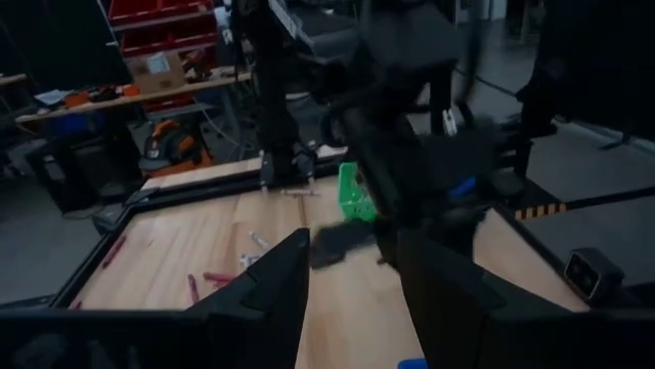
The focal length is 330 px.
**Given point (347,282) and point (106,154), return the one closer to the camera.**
Point (347,282).

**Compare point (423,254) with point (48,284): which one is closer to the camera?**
Point (423,254).

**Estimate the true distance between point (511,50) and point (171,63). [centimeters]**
437 centimeters.

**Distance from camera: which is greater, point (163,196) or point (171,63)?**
Point (171,63).

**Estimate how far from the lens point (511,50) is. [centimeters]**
457 centimeters.

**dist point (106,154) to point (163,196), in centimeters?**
226 centimeters.

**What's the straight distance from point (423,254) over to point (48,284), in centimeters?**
260 centimeters.

